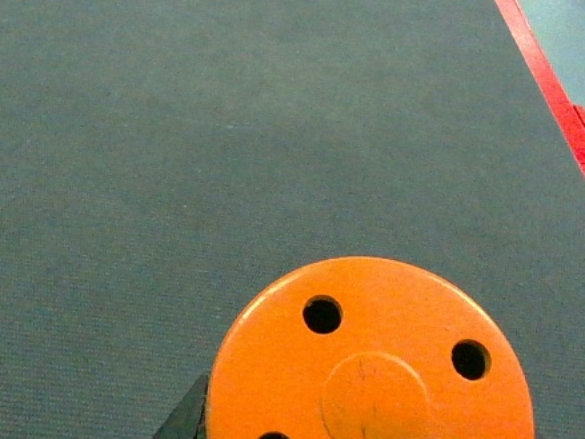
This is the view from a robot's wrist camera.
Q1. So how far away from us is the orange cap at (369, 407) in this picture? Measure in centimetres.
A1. 7

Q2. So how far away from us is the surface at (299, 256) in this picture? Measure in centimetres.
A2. 30

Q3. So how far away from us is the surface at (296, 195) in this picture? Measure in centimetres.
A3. 33

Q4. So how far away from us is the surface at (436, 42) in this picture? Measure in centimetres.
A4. 53

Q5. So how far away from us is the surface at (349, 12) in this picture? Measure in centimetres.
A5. 55

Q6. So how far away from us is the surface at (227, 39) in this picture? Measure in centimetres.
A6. 46

